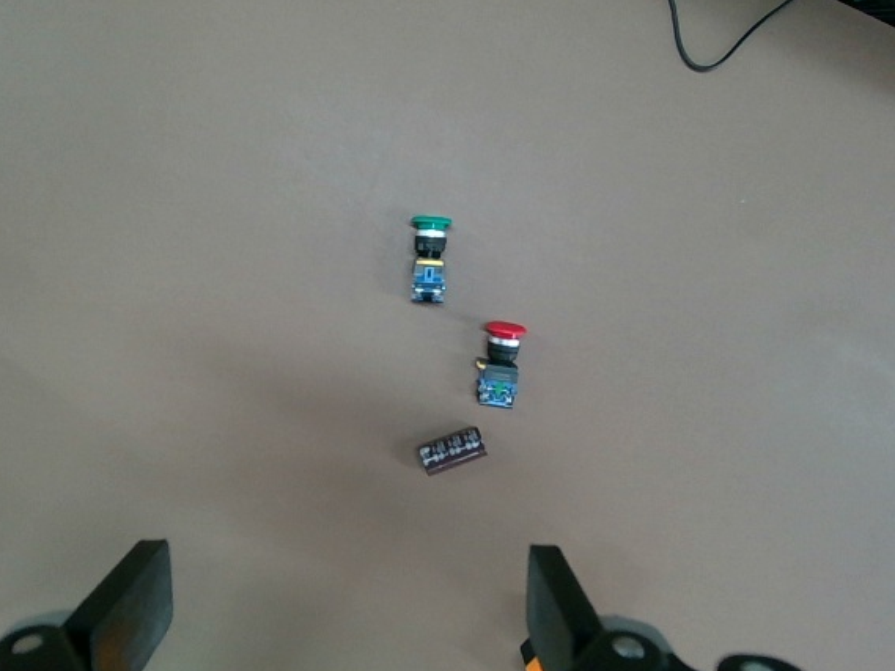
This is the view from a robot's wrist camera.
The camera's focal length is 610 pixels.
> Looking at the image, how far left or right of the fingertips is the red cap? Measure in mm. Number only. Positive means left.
-114
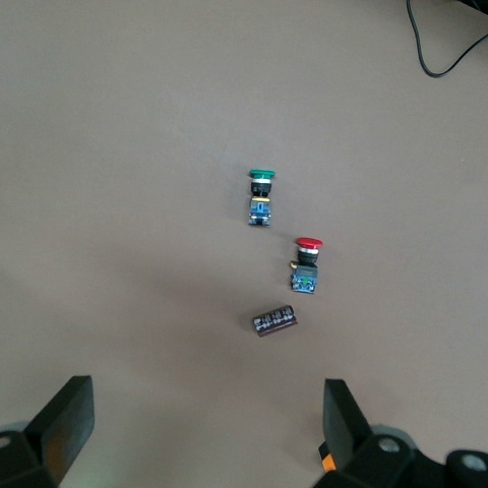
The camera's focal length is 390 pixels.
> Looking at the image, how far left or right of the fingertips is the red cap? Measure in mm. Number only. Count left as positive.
-114
